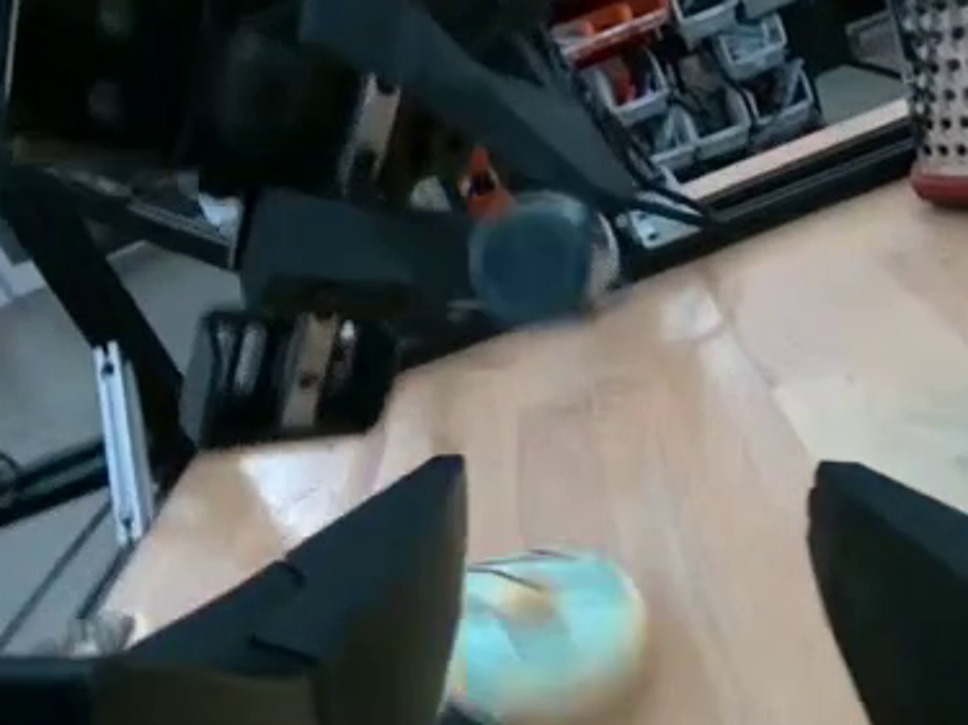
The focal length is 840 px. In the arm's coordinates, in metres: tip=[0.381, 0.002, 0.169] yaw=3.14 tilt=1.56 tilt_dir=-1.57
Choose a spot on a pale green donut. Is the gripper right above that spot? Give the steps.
Pale green donut: pixel (551, 625)
Going straight down, the gripper lands: below the image
Offset right in the image ≈ -0.064 m
Offset up in the image ≈ 0.145 m
Image right, in the arm's axes = (cos(yaw), sin(yaw)) = (cos(3.14), sin(3.14)) = (-1.000, 0.002)
Image up, in the arm's axes = (-sin(yaw), cos(yaw)) = (-0.002, -1.000)
Move = offset right · image right + offset up · image up = -0.064 · (-1.000, 0.002) + 0.145 · (-0.002, -1.000) = (0.064, -0.145) m
New position = tip + move = (0.381, 0.002) + (0.064, -0.145) = (0.445, -0.143) m
Length of the move = √(0.064² + (-0.145)²) = 0.158 m
Lined up (within 0.02 m)? 0.158 ≥ 0.02, so no
